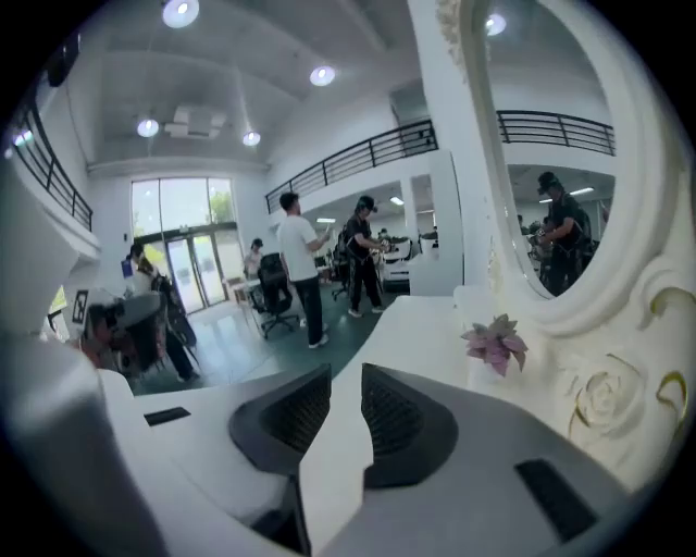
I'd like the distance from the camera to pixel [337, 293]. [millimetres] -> 3645 millimetres
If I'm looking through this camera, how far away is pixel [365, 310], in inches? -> 107.4 inches
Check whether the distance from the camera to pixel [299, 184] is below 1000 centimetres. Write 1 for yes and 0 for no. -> 1
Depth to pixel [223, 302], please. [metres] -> 4.437 metres
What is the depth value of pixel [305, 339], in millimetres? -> 2129 millimetres
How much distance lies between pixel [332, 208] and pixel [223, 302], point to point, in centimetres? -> 459.8 centimetres
